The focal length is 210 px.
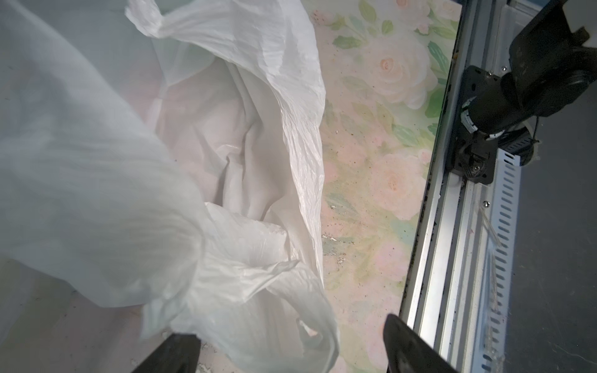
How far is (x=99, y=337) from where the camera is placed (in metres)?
0.22

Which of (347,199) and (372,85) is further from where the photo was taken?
(372,85)

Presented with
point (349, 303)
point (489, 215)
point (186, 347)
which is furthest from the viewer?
point (489, 215)

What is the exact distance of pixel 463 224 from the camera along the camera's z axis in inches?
12.11

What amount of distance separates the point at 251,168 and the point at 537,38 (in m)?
0.35

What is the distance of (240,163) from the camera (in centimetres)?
27.7

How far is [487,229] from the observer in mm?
309

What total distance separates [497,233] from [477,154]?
0.370 feet

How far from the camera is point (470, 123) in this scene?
1.074ft

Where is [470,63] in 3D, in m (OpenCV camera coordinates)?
(0.326, -0.236, 0.379)

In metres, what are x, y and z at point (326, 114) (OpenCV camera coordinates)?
(0.055, -0.128, 0.323)

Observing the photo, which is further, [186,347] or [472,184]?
[472,184]

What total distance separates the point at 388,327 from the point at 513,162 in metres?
0.43

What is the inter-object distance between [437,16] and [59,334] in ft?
2.38

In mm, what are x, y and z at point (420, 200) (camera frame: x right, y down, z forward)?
(193, -3, 311)

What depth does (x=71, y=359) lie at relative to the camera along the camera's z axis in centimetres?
21.6

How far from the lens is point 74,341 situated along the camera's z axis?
22.0 cm

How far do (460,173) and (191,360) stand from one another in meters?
0.40

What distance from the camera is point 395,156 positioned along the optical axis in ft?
1.05

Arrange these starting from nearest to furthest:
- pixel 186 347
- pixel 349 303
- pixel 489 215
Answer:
pixel 186 347 < pixel 349 303 < pixel 489 215

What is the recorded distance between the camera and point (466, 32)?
397 millimetres

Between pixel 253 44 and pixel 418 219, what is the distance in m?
0.30

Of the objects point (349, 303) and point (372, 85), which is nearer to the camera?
point (349, 303)
